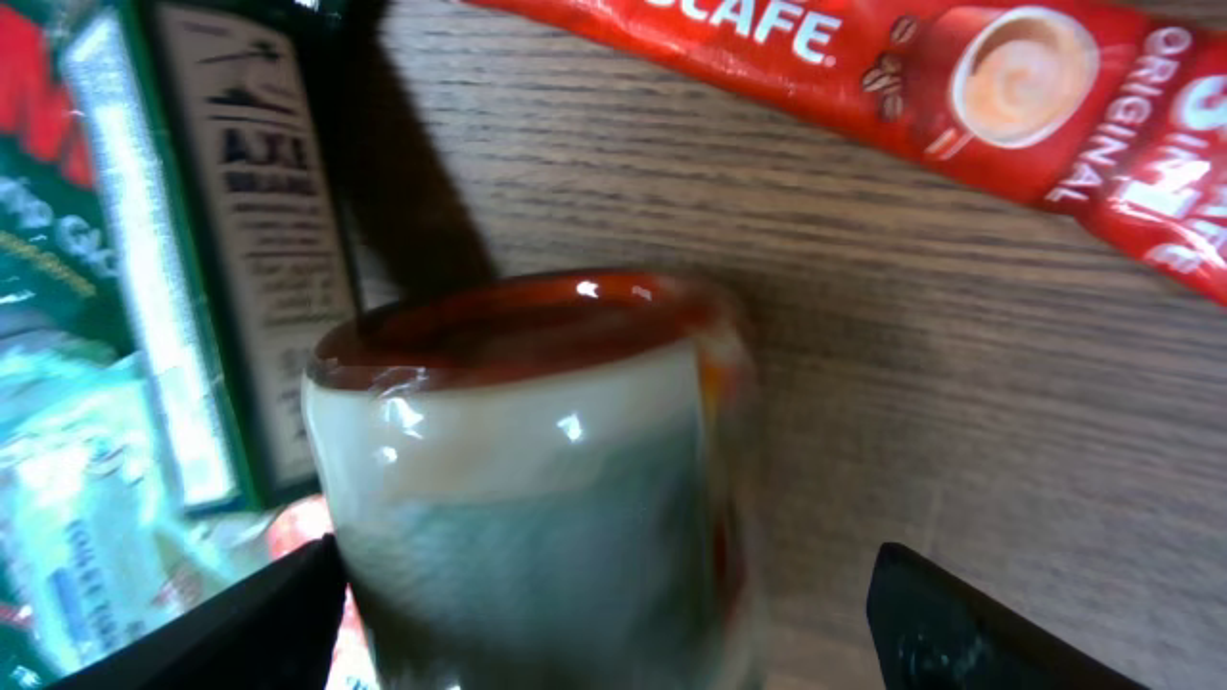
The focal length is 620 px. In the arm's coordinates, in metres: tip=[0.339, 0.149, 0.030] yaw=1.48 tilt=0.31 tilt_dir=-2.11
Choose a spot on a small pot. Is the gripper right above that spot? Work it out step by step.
Small pot: at (528, 480)
Going straight down, the gripper lands at: (606, 570)
Offset right in the image ≈ -0.004 m
Offset up in the image ≈ 0.025 m
Image right, in the arm's axes = (cos(yaw), sin(yaw)) = (cos(1.48), sin(1.48)) = (0.091, 0.996)
Image up, in the arm's axes = (-sin(yaw), cos(yaw)) = (-0.996, 0.091)
Move = offset right × image right + offset up × image up = -0.004 × (0.091, 0.996) + 0.025 × (-0.996, 0.091) = (-0.025, -0.002) m
Goal = tip + move = (0.339, 0.149) + (-0.025, -0.002) = (0.314, 0.147) m
Distance to move = √((-0.025)² + (-0.002)²) = 0.025 m
Lined up (within 0.02 m)? 0.025 ≥ 0.02, so no
